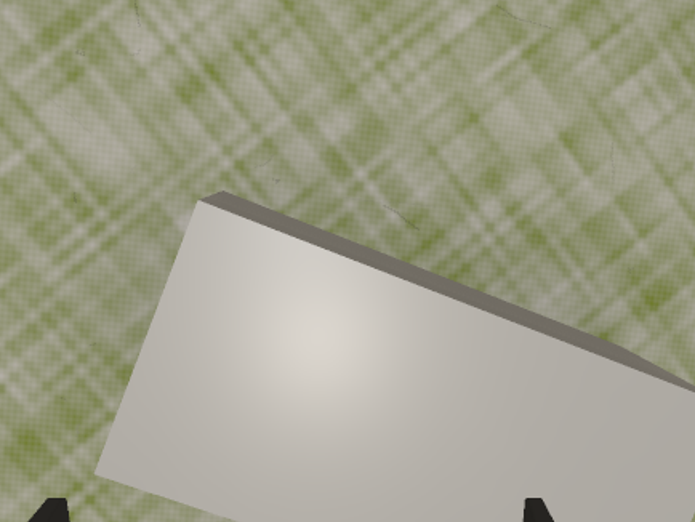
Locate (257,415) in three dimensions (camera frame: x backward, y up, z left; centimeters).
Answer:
(-13.0, -2.4, 1.4)

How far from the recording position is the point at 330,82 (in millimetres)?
174

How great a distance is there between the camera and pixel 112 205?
17.4 centimetres

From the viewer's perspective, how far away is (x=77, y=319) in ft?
0.578

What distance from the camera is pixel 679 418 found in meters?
0.135

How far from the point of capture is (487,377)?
13.2cm

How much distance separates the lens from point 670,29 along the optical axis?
178mm

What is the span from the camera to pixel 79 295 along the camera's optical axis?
176 millimetres

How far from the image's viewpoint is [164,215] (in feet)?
0.574
